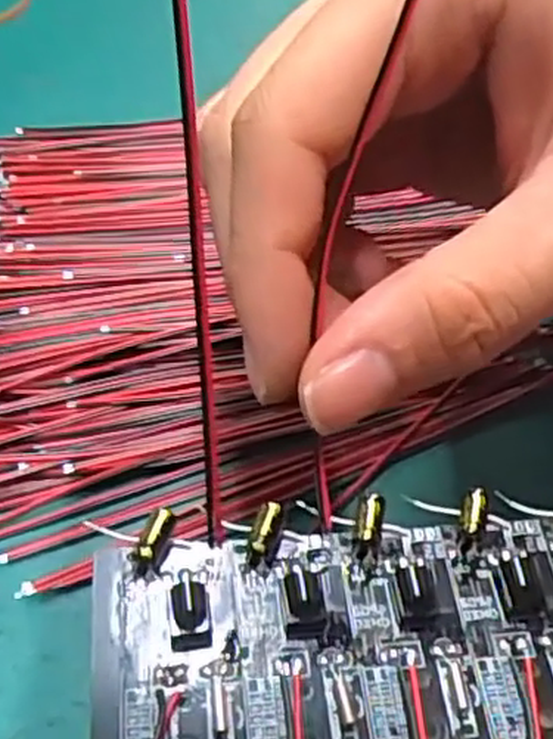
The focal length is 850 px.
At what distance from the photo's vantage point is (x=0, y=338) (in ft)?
0.67

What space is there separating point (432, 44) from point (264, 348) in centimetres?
5.0

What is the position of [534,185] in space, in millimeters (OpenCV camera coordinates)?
(39, -28, 129)

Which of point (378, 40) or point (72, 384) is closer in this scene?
point (378, 40)

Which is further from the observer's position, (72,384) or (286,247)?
(72,384)

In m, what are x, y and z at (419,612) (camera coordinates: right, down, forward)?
(0.020, 0.034, 0.122)

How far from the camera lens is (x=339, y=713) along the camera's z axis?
11.3cm

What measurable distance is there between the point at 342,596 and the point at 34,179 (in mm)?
167

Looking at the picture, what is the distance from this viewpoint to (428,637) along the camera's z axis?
0.12 meters

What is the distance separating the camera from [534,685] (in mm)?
117

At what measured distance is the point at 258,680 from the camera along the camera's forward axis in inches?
4.52

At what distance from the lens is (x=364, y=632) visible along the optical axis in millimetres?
120

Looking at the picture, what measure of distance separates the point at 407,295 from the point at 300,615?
0.05 meters

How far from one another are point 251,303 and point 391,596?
47 millimetres

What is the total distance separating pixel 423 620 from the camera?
12.2 cm

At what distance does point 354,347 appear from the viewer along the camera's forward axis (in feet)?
0.41

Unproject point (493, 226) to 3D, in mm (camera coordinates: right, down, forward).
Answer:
(32, -21, 127)

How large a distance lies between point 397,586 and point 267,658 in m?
0.02

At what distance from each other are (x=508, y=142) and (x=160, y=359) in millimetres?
100

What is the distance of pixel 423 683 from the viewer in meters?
0.12

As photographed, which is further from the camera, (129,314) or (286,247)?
(129,314)
